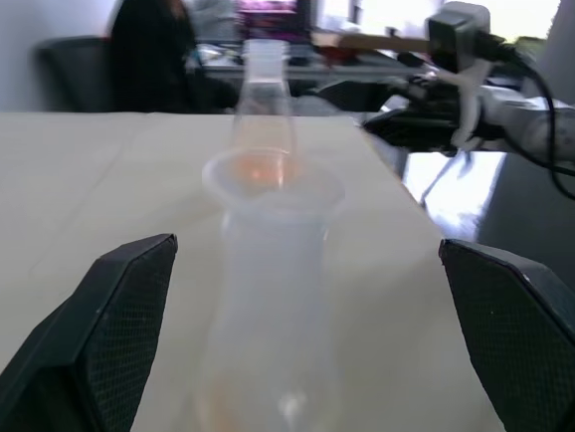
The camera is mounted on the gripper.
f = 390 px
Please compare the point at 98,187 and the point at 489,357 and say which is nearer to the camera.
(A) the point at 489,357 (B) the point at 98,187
(A) the point at 489,357
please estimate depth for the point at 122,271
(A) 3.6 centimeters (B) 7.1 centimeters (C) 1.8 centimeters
(B) 7.1 centimeters
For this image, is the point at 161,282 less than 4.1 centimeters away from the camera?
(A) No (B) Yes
(A) No
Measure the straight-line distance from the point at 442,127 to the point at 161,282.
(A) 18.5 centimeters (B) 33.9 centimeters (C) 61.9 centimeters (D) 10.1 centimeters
(B) 33.9 centimeters
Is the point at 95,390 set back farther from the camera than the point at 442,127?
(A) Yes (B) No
(B) No
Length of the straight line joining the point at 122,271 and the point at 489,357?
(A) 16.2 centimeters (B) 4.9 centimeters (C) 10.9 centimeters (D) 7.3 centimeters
(D) 7.3 centimeters
